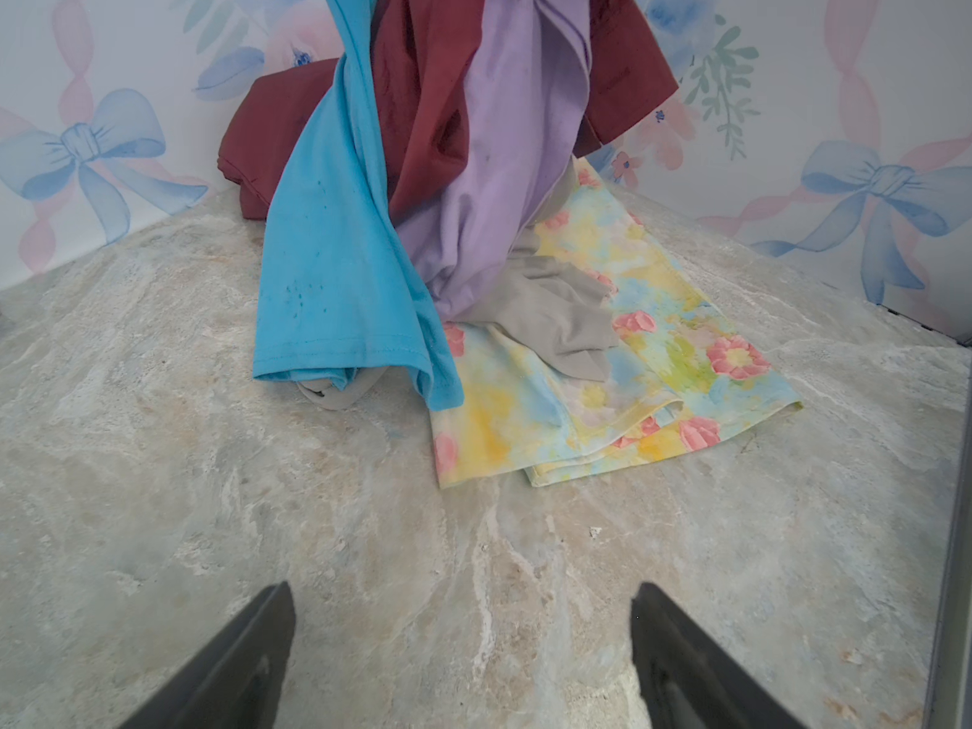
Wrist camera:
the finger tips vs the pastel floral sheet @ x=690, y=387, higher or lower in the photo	lower
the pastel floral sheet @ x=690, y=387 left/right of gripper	right
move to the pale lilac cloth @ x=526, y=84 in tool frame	right: 4.5 centimeters; up: 12.0 centimeters; forward: 24.6 centimeters
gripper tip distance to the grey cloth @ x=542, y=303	31.1 centimeters
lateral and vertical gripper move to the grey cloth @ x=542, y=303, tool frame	right: 7.8 centimeters; down: 3.2 centimeters
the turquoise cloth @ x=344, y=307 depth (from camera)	27.2 centimeters
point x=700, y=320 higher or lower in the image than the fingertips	higher
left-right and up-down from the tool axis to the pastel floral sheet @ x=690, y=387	right: 19.6 centimeters; down: 8.1 centimeters
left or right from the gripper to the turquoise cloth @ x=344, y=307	left
